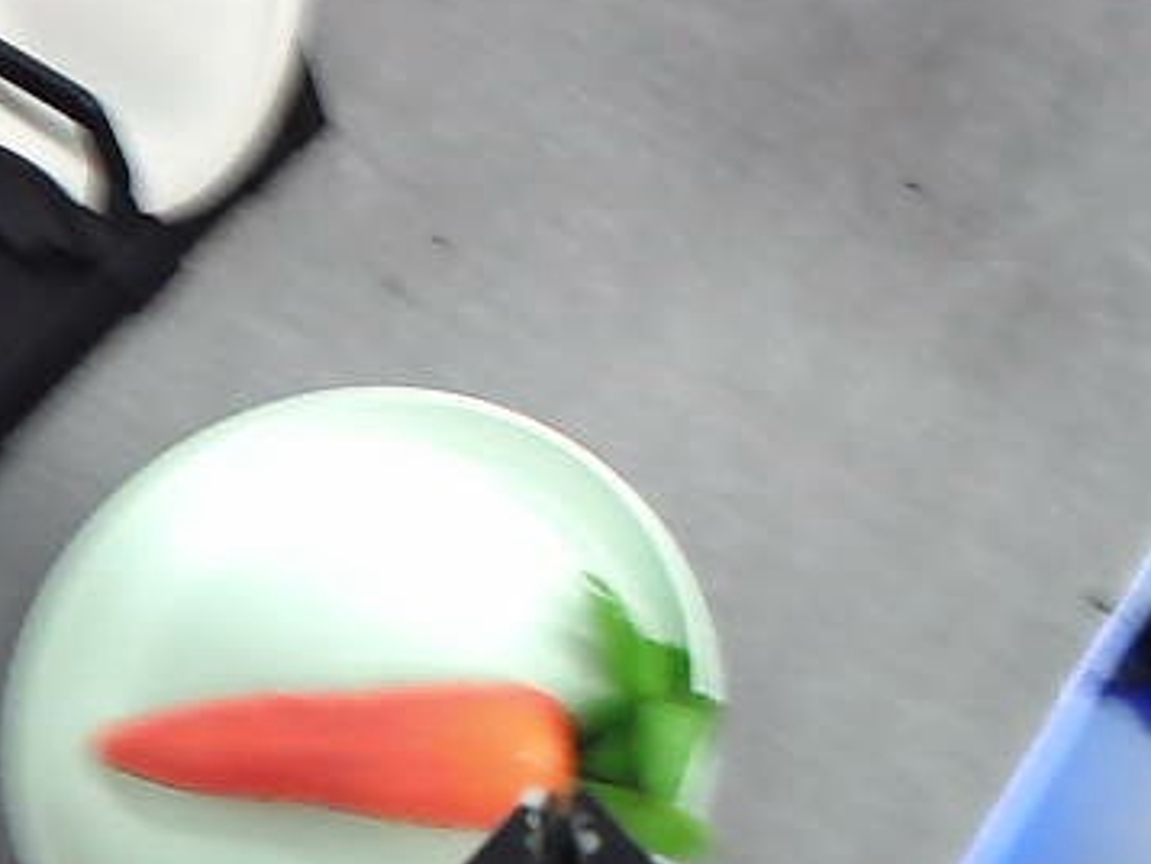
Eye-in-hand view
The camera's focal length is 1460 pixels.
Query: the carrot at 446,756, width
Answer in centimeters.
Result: 3 cm
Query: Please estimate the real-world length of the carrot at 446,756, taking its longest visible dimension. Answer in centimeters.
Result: 14 cm
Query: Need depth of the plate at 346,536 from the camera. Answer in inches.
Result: 18 in
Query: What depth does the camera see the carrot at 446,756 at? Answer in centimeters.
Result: 40 cm
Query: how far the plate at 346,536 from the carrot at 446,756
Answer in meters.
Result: 0.09 m
